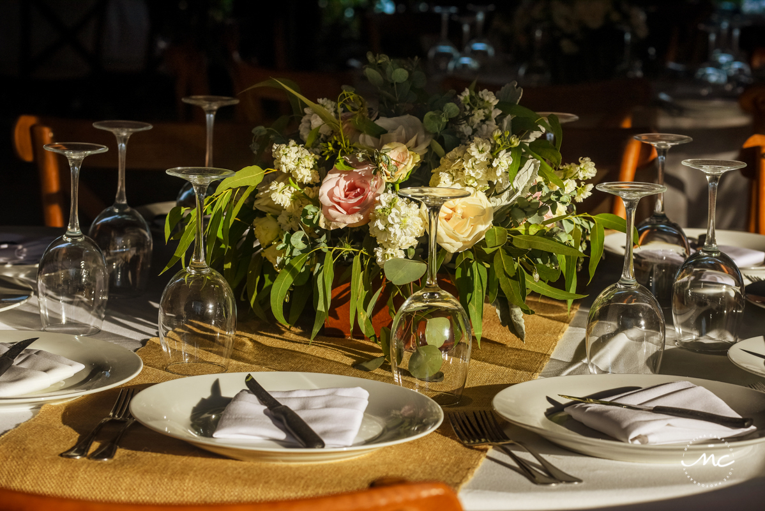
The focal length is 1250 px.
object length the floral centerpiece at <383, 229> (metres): 0.485
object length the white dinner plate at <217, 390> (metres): 0.274
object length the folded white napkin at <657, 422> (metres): 0.157
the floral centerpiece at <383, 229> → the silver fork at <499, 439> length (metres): 0.288
